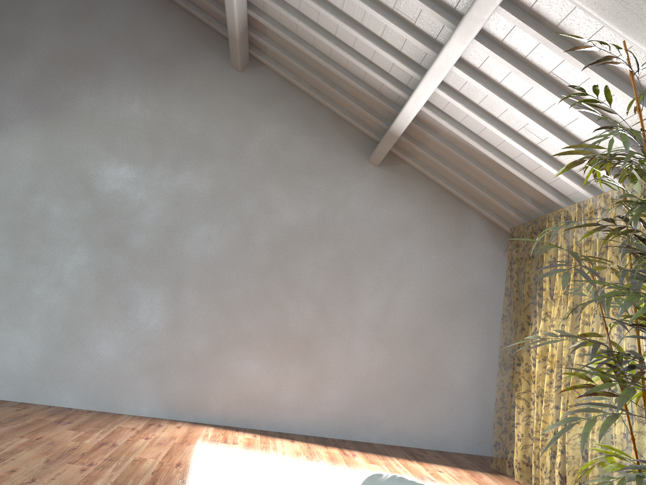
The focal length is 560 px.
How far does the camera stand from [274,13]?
5.58 m

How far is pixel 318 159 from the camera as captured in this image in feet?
22.0

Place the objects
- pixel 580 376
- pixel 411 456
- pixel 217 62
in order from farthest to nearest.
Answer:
pixel 217 62
pixel 411 456
pixel 580 376

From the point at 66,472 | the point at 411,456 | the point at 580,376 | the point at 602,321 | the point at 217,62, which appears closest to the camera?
the point at 580,376

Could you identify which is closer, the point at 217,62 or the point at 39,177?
the point at 39,177

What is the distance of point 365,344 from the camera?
21.2 feet

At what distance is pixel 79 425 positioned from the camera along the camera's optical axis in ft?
17.1

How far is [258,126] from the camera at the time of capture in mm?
6682

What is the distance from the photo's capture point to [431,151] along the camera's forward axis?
6135 mm

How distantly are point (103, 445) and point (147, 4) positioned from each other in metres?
5.03

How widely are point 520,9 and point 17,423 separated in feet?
17.2

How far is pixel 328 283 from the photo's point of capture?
6510 millimetres

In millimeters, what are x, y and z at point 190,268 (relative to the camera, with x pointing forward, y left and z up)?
(6357, 1502, -297)

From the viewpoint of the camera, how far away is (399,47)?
4.79 m

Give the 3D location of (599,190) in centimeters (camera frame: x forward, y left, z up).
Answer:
(488, -241, 45)

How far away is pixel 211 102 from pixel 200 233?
1585 millimetres

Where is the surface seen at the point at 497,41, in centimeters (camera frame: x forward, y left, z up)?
(401, -125, 144)

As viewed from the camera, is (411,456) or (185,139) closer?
(411,456)

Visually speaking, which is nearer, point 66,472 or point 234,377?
point 66,472

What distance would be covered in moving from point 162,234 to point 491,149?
145 inches

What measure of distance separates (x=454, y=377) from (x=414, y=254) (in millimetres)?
1504

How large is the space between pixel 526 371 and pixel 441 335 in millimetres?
18338

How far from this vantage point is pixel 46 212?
6268mm
